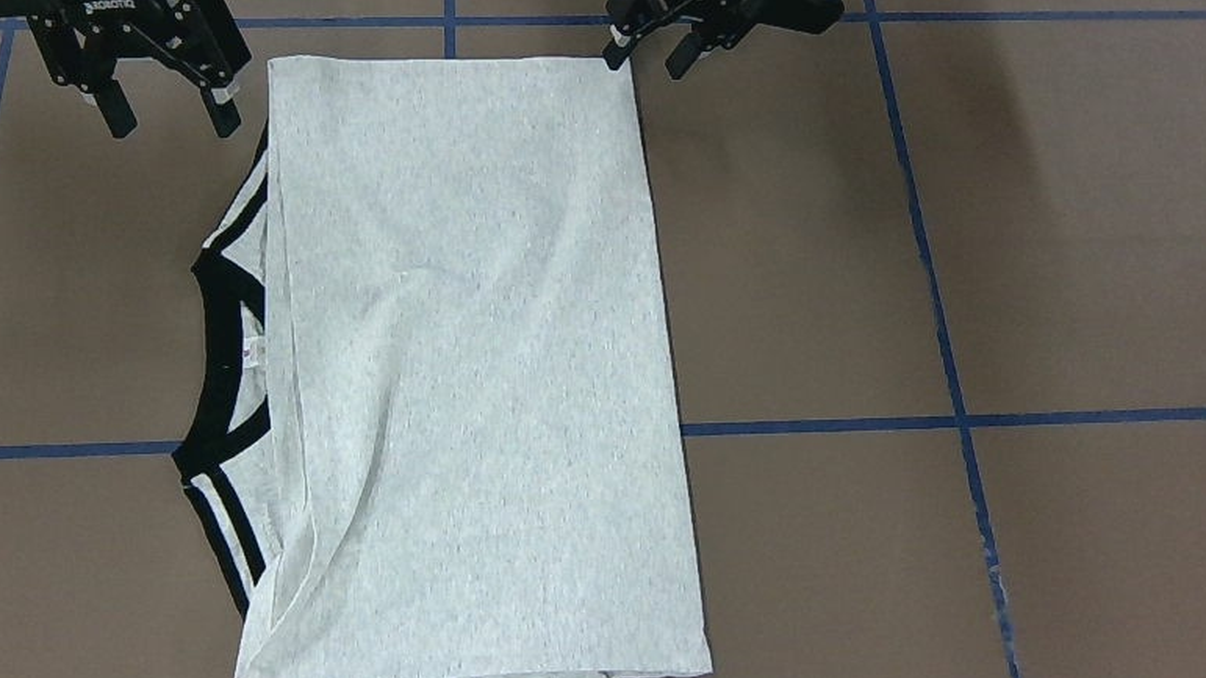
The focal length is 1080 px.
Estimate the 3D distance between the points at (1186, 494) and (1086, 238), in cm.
22.4
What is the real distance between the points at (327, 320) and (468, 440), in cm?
15.4
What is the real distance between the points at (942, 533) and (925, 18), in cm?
49.4
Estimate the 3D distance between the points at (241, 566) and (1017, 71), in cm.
81.0
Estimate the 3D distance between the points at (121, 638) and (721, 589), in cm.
43.1
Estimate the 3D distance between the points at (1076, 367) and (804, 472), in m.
0.251
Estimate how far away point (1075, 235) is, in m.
0.931
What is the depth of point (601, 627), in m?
0.758
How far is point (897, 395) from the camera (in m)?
0.871
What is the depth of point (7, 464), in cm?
81.2
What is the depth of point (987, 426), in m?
0.854
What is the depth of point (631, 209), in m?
0.908
